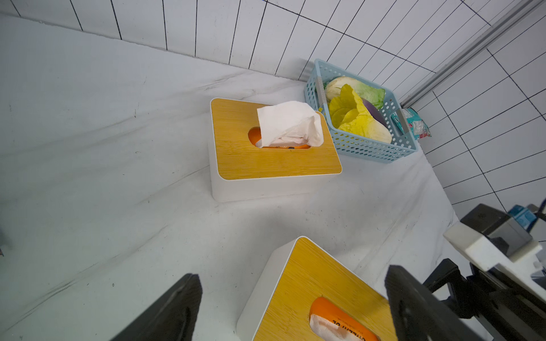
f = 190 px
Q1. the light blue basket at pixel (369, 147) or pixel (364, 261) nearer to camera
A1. pixel (364, 261)

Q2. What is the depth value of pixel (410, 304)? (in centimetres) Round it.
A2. 7

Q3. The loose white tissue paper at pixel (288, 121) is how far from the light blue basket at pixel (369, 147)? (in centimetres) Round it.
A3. 28

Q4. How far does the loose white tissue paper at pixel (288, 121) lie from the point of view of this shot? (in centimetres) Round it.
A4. 27

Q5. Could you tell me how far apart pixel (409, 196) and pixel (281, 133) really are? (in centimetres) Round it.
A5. 47

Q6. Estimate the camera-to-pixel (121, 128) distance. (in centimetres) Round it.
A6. 31

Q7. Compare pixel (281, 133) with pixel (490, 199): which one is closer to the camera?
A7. pixel (281, 133)

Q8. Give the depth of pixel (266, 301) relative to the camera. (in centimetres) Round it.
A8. 21

